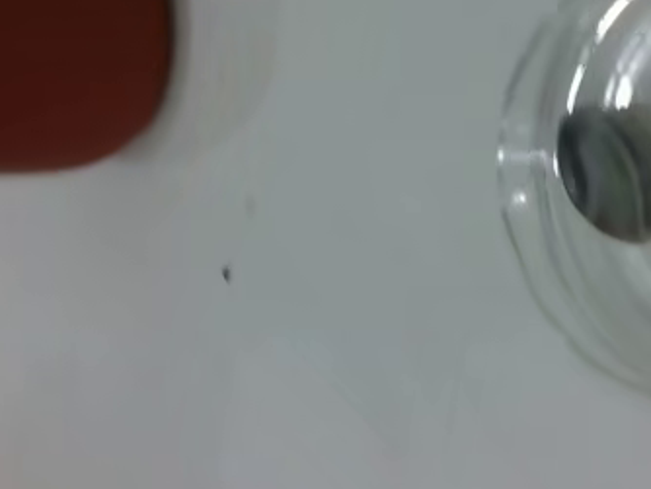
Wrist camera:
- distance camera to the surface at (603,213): 22 cm
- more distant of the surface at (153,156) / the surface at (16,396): The surface at (16,396)
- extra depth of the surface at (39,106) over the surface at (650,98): 11 cm
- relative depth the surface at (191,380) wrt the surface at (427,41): 10 cm
